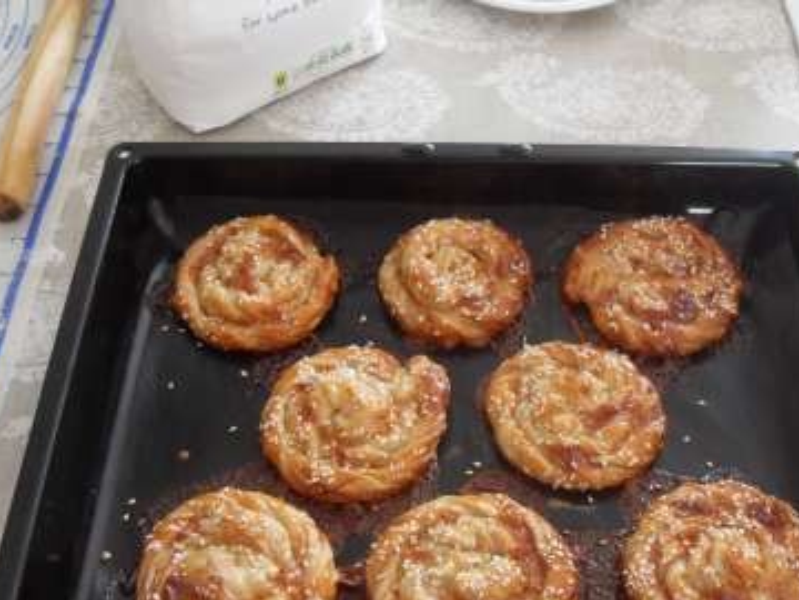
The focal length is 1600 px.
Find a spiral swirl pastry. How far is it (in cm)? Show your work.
Pixel: (471, 581)
Endpoints: (367, 576), (575, 583)
Apparent size = √((575 - 367)² + (583 - 576)²) = 208 px
True size ≈ 10.8 cm
Distance = focal length · true size / apparent size = 1600 · 10.8 / 208 = 83.1 cm
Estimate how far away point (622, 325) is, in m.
0.93
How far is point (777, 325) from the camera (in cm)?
93.9
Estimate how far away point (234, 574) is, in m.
0.82
